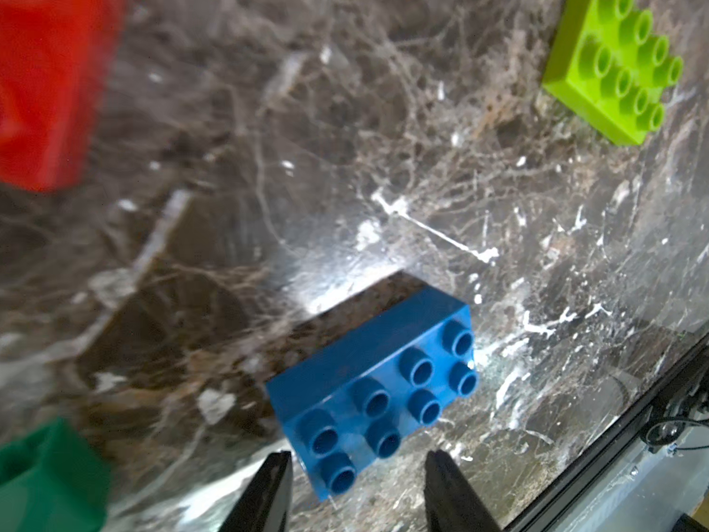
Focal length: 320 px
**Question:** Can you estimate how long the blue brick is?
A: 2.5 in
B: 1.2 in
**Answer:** A

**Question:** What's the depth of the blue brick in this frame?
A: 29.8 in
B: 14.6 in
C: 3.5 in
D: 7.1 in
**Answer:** C

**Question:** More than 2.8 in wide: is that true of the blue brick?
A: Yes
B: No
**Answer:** B

